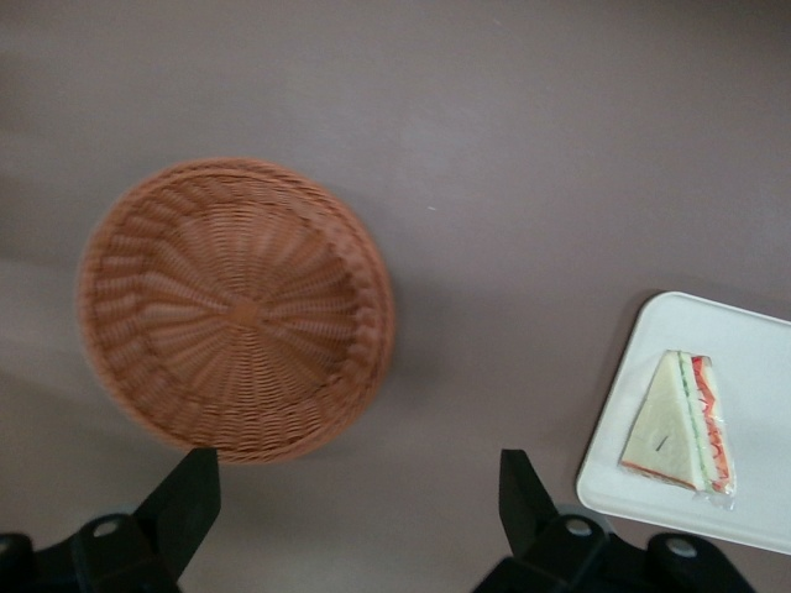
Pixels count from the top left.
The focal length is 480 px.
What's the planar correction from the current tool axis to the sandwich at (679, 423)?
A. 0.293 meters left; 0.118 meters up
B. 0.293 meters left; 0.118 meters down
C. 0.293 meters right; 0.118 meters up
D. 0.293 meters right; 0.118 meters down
D

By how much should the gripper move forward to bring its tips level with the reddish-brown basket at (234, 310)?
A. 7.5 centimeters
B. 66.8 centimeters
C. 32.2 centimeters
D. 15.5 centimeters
C

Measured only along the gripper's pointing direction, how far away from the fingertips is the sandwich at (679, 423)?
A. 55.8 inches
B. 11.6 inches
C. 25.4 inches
B

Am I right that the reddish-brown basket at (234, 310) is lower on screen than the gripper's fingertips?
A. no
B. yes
A

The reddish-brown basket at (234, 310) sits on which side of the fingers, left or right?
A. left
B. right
A

